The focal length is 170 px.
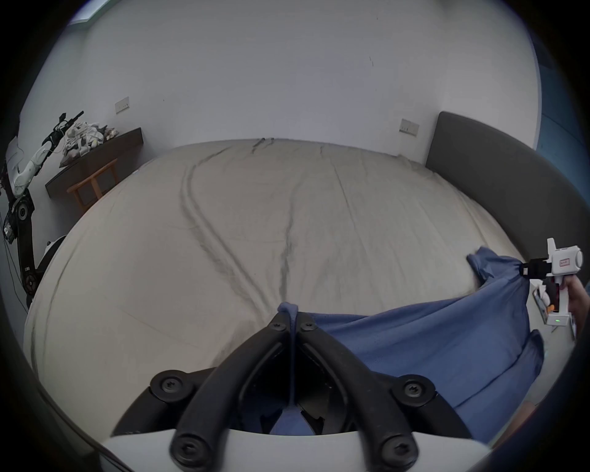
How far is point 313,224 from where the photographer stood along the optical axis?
37.8cm

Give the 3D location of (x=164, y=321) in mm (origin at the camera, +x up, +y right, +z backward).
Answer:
(-124, -191, -189)

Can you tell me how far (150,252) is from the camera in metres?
0.278

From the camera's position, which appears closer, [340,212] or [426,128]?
[340,212]

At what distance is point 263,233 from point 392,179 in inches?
25.22

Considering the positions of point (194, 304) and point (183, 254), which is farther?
point (183, 254)

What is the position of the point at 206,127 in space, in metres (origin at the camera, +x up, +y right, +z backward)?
(0.725, -0.586, -0.914)

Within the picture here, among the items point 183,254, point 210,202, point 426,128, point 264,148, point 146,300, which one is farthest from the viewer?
point 426,128

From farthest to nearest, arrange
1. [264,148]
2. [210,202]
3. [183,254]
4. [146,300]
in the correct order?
[264,148] → [210,202] → [183,254] → [146,300]

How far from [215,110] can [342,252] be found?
3.781 ft

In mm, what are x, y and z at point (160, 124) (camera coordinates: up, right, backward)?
(794, -954, -822)

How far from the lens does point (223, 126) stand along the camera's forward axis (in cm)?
93.2

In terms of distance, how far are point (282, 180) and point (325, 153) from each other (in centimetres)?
43.7

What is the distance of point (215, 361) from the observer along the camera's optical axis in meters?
0.166

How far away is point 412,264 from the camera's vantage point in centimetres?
30.8

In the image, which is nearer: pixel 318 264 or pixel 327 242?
pixel 318 264

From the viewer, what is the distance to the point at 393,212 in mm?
454

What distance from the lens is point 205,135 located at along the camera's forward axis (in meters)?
0.951

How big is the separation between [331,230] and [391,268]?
14.8cm

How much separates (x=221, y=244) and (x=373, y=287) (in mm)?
285

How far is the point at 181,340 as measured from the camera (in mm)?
176

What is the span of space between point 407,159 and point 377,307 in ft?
4.216

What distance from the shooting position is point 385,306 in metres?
0.239
